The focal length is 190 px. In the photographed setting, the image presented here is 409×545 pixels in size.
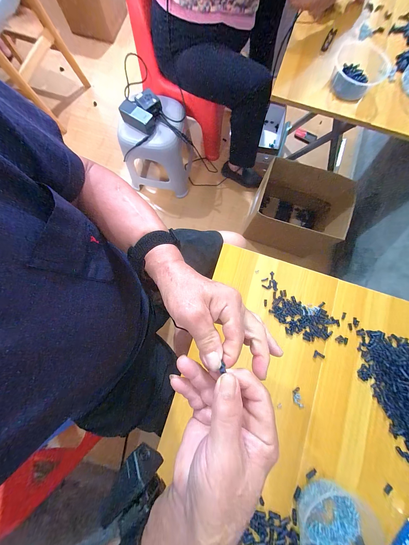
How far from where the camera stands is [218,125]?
3.281 feet

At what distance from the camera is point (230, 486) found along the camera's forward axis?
0.423 ft

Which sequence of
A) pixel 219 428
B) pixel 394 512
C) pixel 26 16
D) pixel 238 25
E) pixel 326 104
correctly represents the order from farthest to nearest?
pixel 26 16 → pixel 238 25 → pixel 326 104 → pixel 394 512 → pixel 219 428

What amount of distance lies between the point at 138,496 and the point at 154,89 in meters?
1.256

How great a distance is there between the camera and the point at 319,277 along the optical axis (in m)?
0.456

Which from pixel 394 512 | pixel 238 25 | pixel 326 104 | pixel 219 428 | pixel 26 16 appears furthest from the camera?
pixel 26 16

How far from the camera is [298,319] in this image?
17.18 inches

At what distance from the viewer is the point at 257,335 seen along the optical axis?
0.649 feet

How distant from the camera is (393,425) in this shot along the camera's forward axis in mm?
399

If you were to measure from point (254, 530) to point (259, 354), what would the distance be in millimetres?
448

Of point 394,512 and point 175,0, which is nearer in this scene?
point 394,512

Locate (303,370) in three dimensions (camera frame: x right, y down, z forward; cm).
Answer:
(22.1, 22.0, 41.8)

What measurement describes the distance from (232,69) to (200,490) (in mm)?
1131

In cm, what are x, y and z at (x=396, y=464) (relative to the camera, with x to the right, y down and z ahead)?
(39.8, 39.9, 38.6)

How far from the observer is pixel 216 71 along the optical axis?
762 mm

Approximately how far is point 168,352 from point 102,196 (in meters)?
0.396

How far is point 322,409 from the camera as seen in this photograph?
15.72 inches

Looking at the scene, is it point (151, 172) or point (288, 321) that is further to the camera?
point (151, 172)

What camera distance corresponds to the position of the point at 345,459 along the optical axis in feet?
1.231

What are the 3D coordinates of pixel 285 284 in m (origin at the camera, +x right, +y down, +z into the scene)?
(0.196, 0.030, 0.451)

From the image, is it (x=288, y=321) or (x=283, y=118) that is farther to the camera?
(x=283, y=118)

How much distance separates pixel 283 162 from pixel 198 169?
0.480 metres

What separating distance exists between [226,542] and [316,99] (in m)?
0.968
